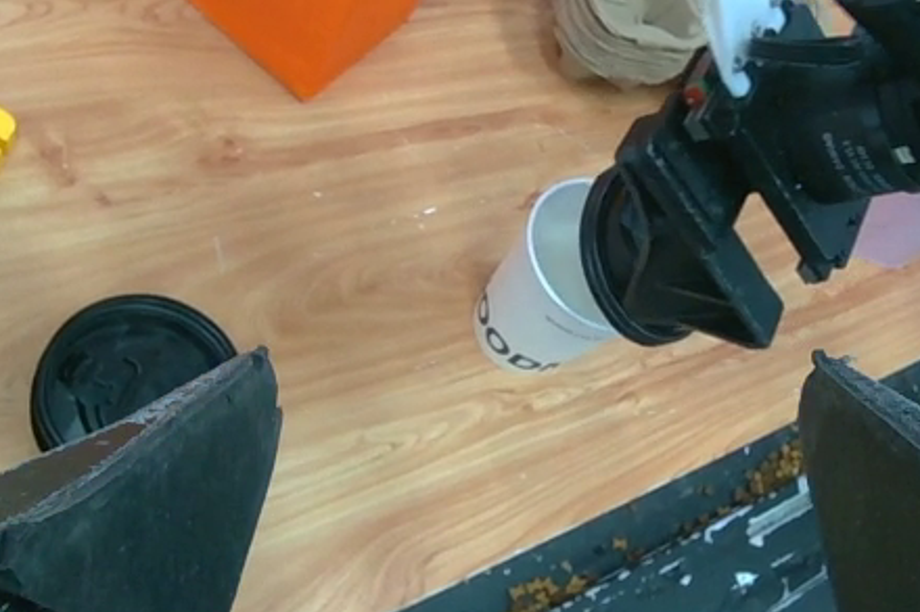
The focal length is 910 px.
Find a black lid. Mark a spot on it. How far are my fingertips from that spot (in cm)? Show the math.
Where the fingertips would meet: at (538, 373), depth ≈ 14.9 cm
Black lid: at (134, 343), depth ≈ 41.7 cm
Forward = object depth − fingertip depth = 41.7 − 14.9 = 26.8 cm
Right of the fingertips ≈ -19.0 cm
Down from the fingertips ≈ 1.8 cm
Distance = √(forward² + right² + down²) = √(26.8² + (-19.0)² + 1.8²) = 32.9 cm
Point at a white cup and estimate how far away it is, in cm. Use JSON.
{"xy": [540, 322], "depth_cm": 48.4}
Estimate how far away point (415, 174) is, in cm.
57.5
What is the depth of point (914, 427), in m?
0.109
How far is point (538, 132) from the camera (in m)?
0.636
